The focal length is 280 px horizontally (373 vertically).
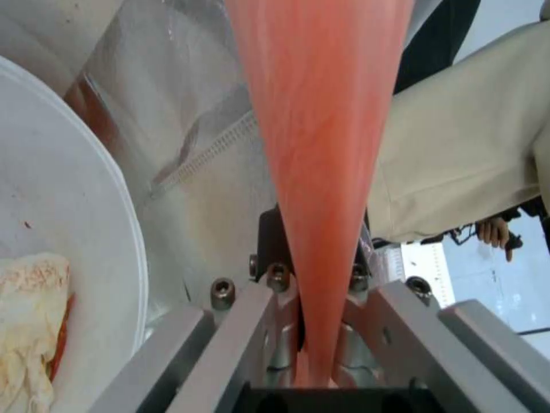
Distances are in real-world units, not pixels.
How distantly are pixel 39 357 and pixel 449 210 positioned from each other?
83.1cm

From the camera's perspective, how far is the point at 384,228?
79.8 centimetres

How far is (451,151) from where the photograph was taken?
0.685m

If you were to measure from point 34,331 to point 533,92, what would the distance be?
86.1 centimetres

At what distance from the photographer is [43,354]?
227 millimetres

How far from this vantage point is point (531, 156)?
1.996 feet

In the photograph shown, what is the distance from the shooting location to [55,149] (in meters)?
0.233

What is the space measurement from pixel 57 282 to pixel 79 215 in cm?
4.8

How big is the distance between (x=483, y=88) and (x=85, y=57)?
79.9 centimetres

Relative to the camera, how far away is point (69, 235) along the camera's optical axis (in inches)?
10.10

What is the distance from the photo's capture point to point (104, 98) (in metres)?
0.242

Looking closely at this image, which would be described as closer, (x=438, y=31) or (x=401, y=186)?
(x=401, y=186)

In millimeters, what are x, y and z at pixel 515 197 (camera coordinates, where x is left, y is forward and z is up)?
(-584, 665, 18)

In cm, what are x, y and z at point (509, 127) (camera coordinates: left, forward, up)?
(-53.0, 61.8, 13.6)

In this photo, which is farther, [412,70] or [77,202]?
[412,70]

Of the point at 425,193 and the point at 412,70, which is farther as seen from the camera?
the point at 412,70

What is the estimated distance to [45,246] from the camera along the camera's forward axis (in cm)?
24.9

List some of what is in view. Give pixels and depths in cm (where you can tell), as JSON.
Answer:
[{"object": "white round bowl", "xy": [69, 230], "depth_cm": 25.6}, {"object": "cup", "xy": [321, 143]}]
